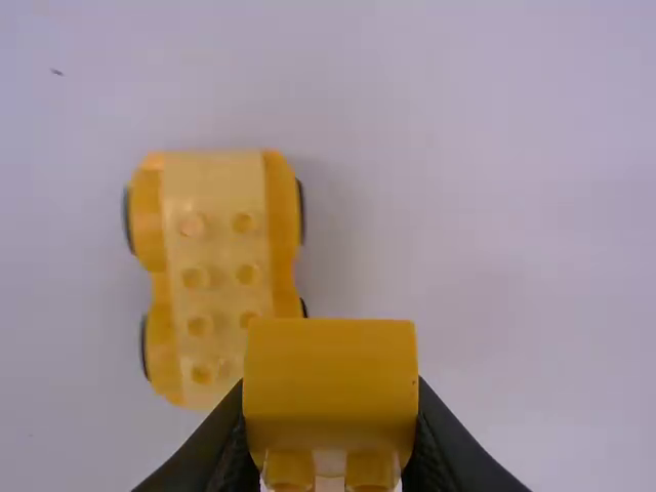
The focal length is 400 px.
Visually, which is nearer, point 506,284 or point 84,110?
point 84,110

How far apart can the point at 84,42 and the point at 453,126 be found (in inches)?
5.77

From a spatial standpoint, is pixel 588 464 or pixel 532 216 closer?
pixel 532 216

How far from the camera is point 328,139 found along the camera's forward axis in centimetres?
16.5

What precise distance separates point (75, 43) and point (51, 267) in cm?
8.1

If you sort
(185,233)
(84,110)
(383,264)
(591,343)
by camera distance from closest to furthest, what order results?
1. (185,233)
2. (84,110)
3. (383,264)
4. (591,343)

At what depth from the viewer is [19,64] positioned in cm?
13.8

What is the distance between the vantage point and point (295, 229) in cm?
13.7

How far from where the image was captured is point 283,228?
13.4cm

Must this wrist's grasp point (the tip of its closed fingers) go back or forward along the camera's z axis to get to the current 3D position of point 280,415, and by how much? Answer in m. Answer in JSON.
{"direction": "back", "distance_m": 0.024}

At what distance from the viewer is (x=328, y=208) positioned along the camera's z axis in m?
0.170

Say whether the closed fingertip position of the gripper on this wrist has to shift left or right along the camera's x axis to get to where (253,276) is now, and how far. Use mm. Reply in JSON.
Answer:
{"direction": "left", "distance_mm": 25}

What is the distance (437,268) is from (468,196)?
1.41 inches

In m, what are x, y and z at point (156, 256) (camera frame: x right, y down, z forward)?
(-0.056, 0.002, 0.131)

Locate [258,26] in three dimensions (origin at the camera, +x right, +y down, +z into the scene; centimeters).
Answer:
(-2.7, -8.6, 15.2)

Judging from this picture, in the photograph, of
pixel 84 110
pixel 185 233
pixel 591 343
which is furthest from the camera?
pixel 591 343

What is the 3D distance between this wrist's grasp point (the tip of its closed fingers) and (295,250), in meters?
0.059

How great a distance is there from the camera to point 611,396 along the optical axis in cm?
22.3

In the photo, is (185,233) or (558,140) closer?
(185,233)

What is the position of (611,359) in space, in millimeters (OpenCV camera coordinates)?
(155, 60, 219)

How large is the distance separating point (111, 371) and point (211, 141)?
0.332 ft

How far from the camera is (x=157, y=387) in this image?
5.13 inches

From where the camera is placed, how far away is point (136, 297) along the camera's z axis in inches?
6.27

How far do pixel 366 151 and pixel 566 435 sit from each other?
0.631ft

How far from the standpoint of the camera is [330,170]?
167mm

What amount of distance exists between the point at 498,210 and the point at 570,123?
0.177 feet

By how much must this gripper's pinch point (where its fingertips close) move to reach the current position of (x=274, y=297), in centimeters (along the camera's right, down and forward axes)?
(-1.9, -1.9, 3.7)
